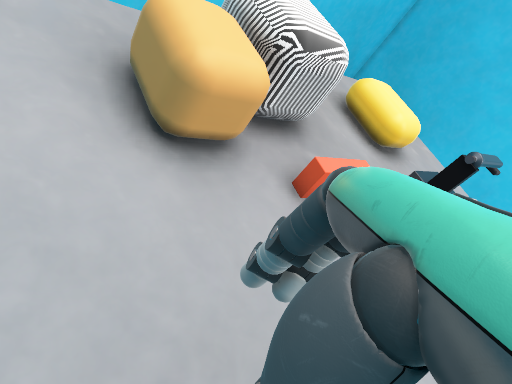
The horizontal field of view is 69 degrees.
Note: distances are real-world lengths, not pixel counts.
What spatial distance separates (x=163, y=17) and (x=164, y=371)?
0.371 meters

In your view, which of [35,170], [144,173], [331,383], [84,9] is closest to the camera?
[331,383]

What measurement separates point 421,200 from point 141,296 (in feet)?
0.906

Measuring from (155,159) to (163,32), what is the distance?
0.475 ft

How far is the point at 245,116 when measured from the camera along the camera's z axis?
1.545ft

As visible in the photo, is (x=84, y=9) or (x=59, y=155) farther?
(x=84, y=9)

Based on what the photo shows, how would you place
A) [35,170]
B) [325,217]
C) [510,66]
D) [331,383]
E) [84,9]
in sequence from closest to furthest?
[331,383]
[325,217]
[35,170]
[84,9]
[510,66]

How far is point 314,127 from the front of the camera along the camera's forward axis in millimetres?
724

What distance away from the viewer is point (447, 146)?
97.14 inches

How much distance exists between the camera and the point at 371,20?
2575 mm

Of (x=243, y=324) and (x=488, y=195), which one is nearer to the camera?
(x=243, y=324)

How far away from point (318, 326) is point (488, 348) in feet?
0.132

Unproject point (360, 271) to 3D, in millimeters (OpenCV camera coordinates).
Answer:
(27, 21, 97)

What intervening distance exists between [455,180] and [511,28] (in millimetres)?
2157

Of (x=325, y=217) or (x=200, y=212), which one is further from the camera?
(x=200, y=212)

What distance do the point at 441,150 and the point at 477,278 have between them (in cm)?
272.4

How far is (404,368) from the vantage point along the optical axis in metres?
0.089

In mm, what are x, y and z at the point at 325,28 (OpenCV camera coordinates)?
(104, -245, 555)

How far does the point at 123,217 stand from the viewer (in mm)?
362

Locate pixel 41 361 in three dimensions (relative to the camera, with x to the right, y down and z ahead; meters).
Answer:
(-0.147, 0.116, 0.254)

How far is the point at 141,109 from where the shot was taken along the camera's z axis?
1.578 feet

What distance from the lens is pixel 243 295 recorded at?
0.378 metres

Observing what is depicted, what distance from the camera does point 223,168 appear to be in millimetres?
493
